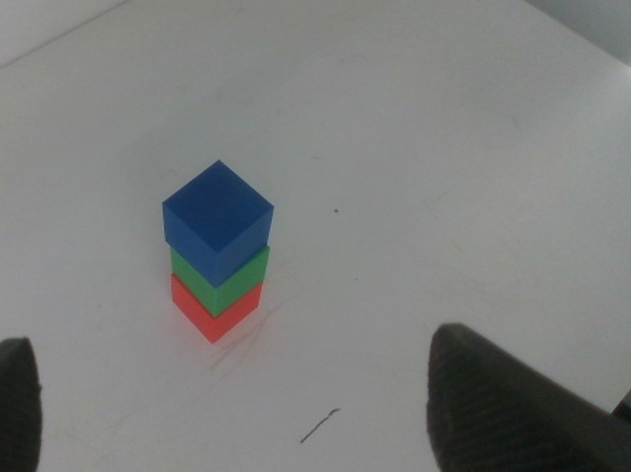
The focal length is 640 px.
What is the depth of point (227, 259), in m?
0.402
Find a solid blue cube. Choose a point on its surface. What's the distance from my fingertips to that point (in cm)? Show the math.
Where the fingertips would meet: pixel (244, 374), depth ≈ 11.9 cm
Solid blue cube: pixel (215, 211), depth ≈ 39.6 cm
Forward = object depth - fingertip depth = 39.6 - 11.9 = 27.7 cm
Right of the fingertips ≈ -0.9 cm
Down from the fingertips ≈ -3.5 cm
Total distance = √(forward² + right² + down²) = √(27.7² + (-0.9)² + (-3.5)²) = 27.9 cm
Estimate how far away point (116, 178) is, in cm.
60.7
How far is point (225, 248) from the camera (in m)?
0.388
